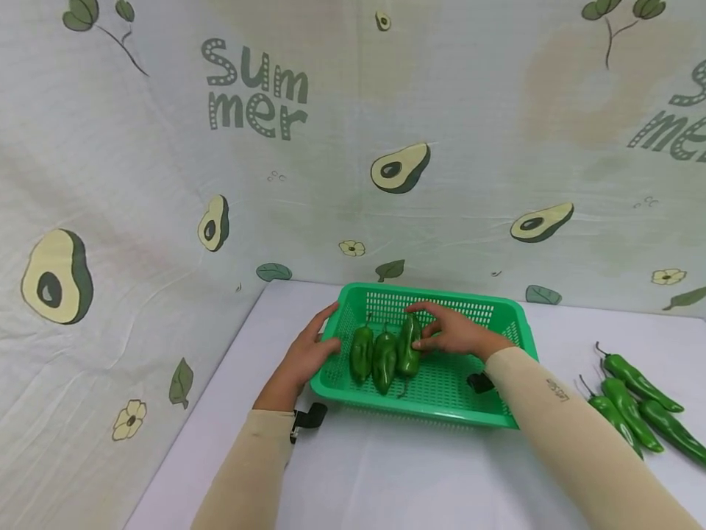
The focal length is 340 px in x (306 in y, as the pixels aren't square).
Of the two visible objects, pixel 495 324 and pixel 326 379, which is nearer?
pixel 326 379

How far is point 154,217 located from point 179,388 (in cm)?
30.1

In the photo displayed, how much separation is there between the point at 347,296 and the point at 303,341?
138 millimetres

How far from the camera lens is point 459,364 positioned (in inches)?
24.83

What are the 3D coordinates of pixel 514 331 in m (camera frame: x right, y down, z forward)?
(0.292, 0.134, 0.594)

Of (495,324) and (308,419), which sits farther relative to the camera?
(495,324)

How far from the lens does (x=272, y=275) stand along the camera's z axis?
0.823 meters

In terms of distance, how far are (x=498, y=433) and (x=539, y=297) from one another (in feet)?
1.176

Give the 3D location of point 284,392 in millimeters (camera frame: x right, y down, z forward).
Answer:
(-97, 202, 484)

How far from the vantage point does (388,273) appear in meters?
0.762

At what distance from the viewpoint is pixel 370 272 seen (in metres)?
0.767

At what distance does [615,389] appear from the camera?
554 mm

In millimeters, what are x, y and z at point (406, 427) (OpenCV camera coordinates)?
(88, 297, 548)

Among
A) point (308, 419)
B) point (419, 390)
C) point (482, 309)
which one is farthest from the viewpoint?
point (482, 309)

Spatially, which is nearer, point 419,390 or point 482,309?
point 419,390

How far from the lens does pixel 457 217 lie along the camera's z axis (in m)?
0.600

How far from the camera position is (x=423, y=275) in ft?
2.448

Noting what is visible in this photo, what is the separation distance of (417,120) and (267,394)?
482 mm

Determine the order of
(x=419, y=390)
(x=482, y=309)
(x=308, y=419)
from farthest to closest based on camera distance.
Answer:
(x=482, y=309)
(x=419, y=390)
(x=308, y=419)

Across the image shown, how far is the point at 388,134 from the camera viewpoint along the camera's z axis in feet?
1.641

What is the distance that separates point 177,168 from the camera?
0.499 meters

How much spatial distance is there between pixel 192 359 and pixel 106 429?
174mm

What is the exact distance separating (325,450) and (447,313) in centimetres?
31.0
